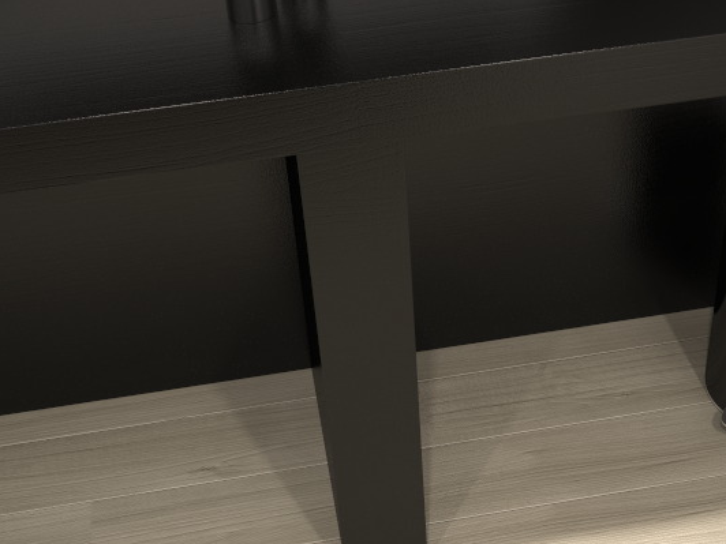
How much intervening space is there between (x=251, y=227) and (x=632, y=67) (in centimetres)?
82

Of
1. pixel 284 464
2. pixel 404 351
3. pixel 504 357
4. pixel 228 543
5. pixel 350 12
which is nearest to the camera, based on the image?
pixel 350 12

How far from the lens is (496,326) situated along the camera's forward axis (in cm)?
223

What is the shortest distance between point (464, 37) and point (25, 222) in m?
0.88

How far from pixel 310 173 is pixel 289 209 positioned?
1.97 ft

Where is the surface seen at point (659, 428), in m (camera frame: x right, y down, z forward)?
(0.50, 0.26, 2.05)

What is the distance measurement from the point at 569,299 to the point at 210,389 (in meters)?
0.67

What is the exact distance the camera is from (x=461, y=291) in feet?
7.11

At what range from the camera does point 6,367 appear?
6.95 feet

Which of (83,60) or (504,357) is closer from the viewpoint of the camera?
(83,60)

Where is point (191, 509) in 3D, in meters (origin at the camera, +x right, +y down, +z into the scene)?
(-0.28, 0.38, 1.98)

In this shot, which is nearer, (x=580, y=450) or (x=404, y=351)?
(x=404, y=351)

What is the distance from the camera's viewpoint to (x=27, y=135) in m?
1.32

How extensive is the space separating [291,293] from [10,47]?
782 mm

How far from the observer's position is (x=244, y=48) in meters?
1.42

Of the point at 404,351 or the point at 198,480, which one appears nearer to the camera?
the point at 404,351

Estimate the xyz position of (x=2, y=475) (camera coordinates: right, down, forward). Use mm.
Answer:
(-611, 344, 2070)

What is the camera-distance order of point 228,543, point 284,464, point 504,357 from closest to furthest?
1. point 228,543
2. point 284,464
3. point 504,357

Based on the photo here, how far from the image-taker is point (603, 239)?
214 centimetres

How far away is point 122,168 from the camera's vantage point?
53.6 inches

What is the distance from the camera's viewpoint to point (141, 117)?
1.32m

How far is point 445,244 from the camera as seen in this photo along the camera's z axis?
2.10m

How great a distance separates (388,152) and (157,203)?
0.66 meters
